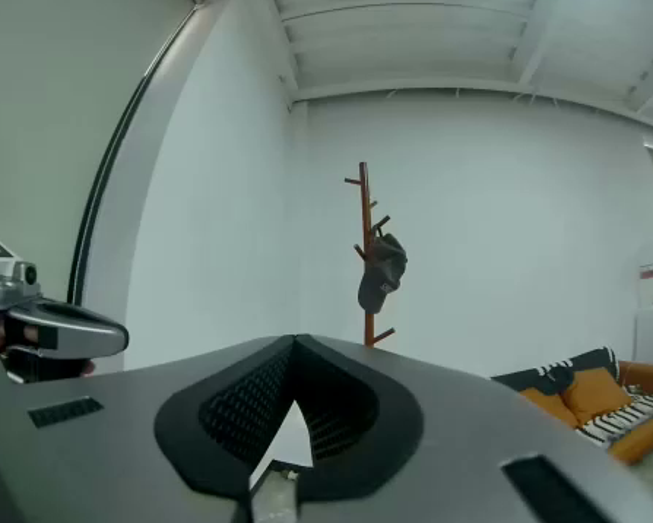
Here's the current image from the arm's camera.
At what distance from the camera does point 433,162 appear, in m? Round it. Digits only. 1.3
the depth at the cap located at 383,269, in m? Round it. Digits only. 0.7
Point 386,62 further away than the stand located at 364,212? Yes.
